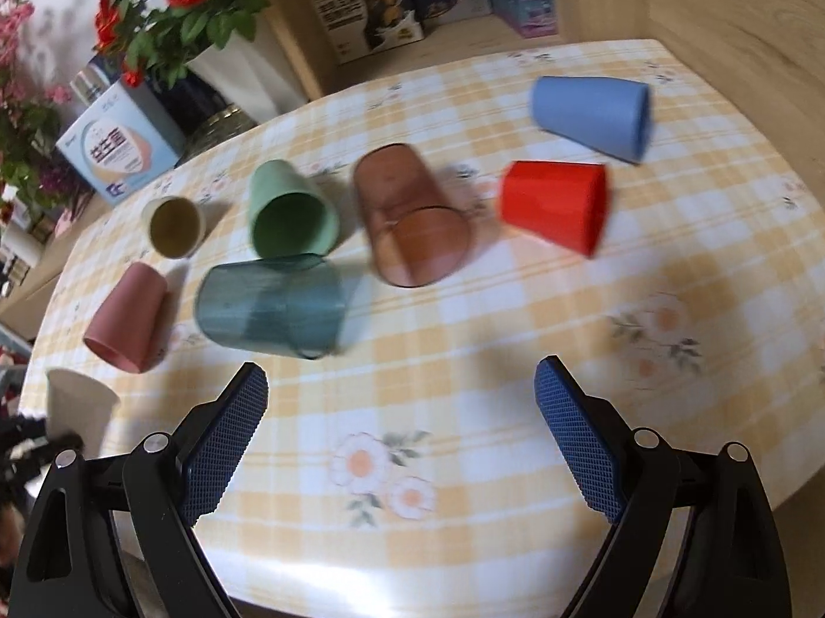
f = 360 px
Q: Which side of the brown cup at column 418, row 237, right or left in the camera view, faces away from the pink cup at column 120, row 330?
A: Right.
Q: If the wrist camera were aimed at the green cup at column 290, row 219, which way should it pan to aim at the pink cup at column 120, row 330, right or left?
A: Left.
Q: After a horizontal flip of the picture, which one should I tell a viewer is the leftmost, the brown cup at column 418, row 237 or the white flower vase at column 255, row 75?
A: The brown cup.
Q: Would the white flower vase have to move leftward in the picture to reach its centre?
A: No.
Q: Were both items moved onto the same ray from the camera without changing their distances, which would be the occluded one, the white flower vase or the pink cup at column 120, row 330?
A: The white flower vase.
